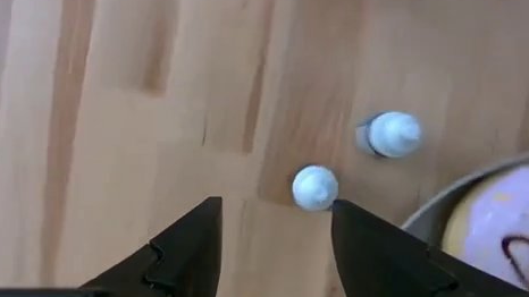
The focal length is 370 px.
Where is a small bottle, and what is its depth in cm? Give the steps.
Position in the image: (389, 134)
Opposite edges: (388, 111), (388, 157)
Span in the image = 157 - 111 = 46 px
Real span ≈ 1.7 cm
Depth = focal length × real span / span in the image = 370 × 1.7 / 46 = 13.7 cm
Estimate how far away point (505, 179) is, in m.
0.144
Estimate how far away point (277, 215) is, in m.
0.176
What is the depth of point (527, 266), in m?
0.135
